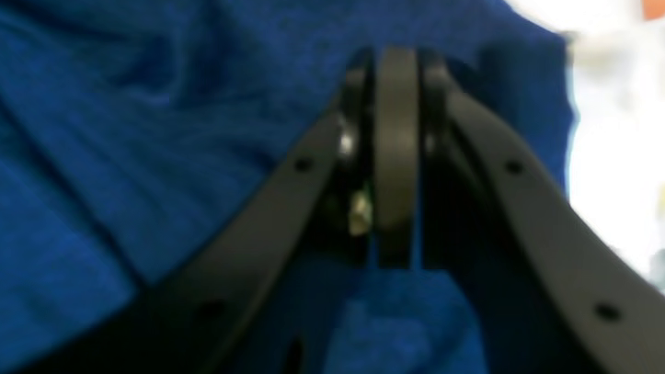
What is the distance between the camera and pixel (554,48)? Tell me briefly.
5.1 inches from the camera.
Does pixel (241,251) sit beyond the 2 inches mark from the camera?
yes
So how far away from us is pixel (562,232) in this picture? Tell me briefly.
Around 2.6 inches.
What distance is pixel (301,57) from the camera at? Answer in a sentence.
It's roughly 5.4 inches from the lens.
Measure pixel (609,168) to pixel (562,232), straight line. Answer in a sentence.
The distance is about 3.4 inches.
